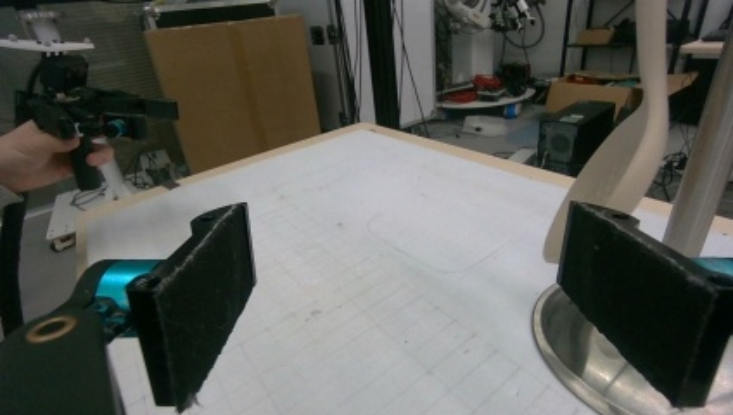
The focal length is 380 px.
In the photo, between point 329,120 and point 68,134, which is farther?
point 329,120

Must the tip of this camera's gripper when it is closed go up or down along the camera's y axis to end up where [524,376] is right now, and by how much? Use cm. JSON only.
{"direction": "down", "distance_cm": 10.0}

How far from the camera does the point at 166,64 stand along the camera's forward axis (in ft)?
5.79

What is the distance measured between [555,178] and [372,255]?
0.27 metres

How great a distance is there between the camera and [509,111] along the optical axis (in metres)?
2.89

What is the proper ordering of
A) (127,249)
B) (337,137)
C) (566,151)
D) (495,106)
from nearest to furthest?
(127,249)
(337,137)
(566,151)
(495,106)

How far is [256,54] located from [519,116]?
6.548 ft

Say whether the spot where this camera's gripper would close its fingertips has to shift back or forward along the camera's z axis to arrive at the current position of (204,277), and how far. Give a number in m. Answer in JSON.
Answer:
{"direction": "back", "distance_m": 0.037}

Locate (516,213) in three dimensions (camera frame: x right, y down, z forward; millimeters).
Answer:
(169, 6, 420)

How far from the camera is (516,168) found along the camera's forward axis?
0.53 meters

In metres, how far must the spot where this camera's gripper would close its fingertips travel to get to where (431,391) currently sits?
0.17

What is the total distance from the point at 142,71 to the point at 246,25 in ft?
2.60

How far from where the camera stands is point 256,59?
197.7 cm

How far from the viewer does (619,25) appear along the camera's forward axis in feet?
8.72

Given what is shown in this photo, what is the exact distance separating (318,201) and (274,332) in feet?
0.79

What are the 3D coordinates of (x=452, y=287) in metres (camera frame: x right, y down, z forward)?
(0.075, 0.069, 0.325)

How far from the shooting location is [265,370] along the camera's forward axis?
273mm

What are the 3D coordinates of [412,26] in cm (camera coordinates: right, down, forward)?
(30.5, -117.4, 241.5)

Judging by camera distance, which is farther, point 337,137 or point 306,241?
point 337,137

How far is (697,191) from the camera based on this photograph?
19.8cm

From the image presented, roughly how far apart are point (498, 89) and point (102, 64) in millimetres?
2717

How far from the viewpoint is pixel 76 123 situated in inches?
15.08

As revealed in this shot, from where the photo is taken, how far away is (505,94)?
2992 millimetres

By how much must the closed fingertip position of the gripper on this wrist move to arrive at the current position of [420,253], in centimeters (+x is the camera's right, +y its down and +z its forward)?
(4.7, 3.7, 26.6)

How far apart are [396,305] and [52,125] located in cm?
38.2

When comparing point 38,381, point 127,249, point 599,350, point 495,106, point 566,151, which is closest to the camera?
point 38,381

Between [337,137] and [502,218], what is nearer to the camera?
[502,218]
